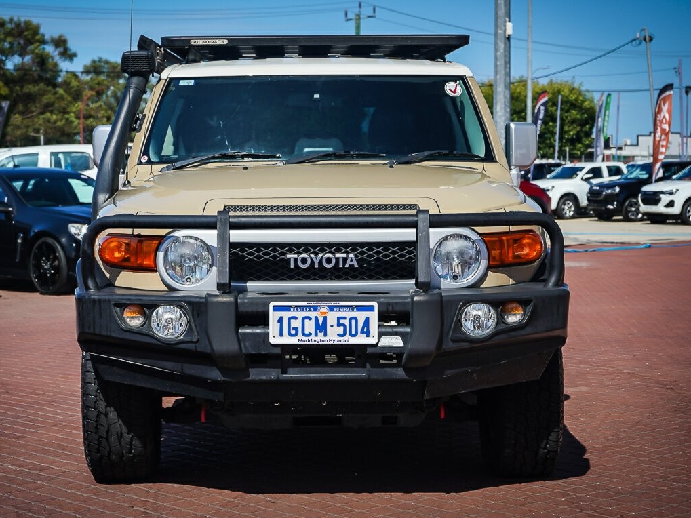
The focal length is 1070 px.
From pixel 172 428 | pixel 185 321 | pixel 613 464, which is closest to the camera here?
pixel 185 321

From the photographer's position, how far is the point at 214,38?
22.1 feet

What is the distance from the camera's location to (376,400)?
4.50 meters

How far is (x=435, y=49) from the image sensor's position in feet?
22.4

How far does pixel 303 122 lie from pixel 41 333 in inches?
226

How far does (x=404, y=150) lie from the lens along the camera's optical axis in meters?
5.80

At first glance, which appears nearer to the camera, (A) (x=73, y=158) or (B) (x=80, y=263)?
(B) (x=80, y=263)

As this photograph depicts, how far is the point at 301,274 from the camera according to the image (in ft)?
14.8

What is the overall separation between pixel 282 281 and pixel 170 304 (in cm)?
48

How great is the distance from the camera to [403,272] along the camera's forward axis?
14.8ft

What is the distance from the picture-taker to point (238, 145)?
19.0 feet

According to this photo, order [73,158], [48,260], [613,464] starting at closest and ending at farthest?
1. [613,464]
2. [48,260]
3. [73,158]

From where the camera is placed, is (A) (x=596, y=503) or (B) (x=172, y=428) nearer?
(A) (x=596, y=503)

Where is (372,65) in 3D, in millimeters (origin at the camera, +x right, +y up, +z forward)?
(157, 1120, 6180)

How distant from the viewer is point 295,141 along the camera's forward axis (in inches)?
230

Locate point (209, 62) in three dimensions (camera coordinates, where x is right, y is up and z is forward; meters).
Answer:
(-0.82, 1.18, 6.40)

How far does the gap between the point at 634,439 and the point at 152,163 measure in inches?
123

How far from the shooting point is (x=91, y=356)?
15.5 ft

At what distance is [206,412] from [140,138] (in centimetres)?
173

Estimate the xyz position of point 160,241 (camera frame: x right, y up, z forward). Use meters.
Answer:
(-0.79, 0.08, 4.55)

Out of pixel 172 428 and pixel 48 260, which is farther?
pixel 48 260

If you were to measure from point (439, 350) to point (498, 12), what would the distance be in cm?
1443

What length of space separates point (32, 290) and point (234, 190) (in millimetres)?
11106
